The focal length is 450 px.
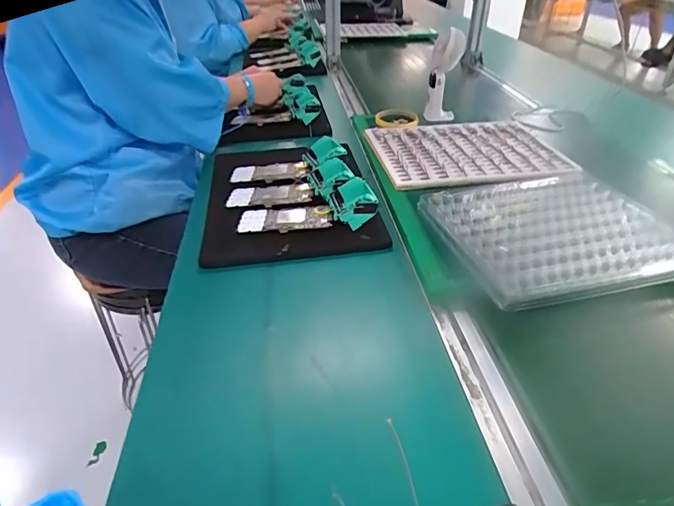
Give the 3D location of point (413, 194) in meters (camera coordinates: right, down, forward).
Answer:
(0.121, -0.092, 0.705)

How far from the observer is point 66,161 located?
2.831 feet

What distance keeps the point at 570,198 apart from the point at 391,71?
2.10 meters

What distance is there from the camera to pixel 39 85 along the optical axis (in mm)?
816

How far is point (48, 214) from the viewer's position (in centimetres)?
84.7

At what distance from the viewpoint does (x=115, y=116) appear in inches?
32.47

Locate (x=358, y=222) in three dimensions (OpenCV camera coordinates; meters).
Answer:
(0.030, -0.043, 0.630)

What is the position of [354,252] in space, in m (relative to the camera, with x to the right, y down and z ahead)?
(0.024, 0.000, 0.609)

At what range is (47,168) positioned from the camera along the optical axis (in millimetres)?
829

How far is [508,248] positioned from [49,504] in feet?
1.65

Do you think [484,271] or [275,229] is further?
[275,229]

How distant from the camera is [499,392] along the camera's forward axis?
425 mm

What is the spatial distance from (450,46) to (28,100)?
78.4cm

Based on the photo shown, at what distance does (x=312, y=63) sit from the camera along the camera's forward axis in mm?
1671

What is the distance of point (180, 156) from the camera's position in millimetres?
948

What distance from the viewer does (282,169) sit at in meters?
0.80

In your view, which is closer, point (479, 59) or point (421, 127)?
point (421, 127)

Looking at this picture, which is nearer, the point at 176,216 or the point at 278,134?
the point at 176,216

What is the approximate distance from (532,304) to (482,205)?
0.657ft

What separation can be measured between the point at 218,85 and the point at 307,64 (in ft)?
2.63

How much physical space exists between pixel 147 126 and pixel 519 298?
0.73 metres

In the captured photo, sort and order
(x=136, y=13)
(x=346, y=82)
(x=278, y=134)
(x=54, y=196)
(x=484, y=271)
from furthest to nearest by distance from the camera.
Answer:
(x=346, y=82), (x=278, y=134), (x=54, y=196), (x=136, y=13), (x=484, y=271)

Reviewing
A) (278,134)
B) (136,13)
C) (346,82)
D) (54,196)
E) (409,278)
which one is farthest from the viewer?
(346,82)
